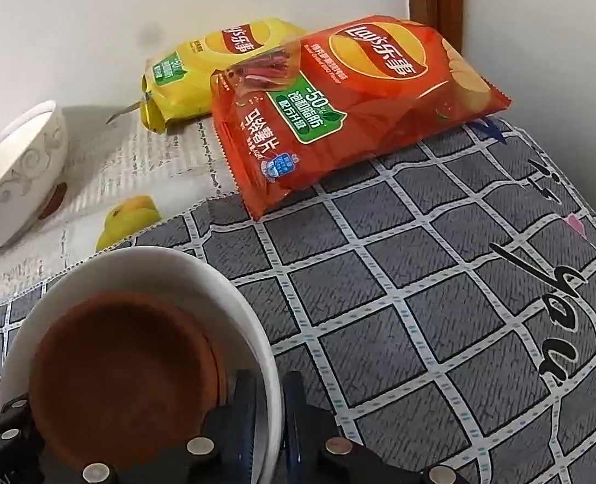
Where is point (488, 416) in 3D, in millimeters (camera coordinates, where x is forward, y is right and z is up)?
(101, 76, -63)

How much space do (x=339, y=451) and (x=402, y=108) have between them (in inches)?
6.99

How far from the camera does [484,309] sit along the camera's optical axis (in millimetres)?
136

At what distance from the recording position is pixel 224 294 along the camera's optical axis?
10.8 cm

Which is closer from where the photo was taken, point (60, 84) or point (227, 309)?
point (227, 309)

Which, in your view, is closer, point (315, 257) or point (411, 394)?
point (411, 394)

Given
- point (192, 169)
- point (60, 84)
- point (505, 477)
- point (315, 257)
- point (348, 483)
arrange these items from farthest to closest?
point (60, 84) → point (192, 169) → point (315, 257) → point (505, 477) → point (348, 483)

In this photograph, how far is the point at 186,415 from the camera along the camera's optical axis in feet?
0.338

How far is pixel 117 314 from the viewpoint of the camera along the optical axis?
112 millimetres

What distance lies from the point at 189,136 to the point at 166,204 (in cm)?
8.8

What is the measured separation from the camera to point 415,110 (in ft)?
0.599

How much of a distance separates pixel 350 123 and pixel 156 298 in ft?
0.435

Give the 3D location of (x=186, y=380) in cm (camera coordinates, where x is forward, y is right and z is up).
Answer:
(10.8, -4.0, -4.9)

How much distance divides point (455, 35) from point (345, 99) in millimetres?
331

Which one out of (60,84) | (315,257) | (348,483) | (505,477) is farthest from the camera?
(60,84)

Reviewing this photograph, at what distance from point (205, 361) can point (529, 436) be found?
13.3 centimetres

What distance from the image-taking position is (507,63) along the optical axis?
12.06 inches

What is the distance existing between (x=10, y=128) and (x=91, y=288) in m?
0.345

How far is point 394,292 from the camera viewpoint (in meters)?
0.153

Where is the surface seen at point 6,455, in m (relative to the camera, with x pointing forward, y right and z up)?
(0.058, -0.091, -0.063)

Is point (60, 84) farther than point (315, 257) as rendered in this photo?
Yes

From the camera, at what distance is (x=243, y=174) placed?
185 millimetres

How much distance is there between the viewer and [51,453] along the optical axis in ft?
0.253
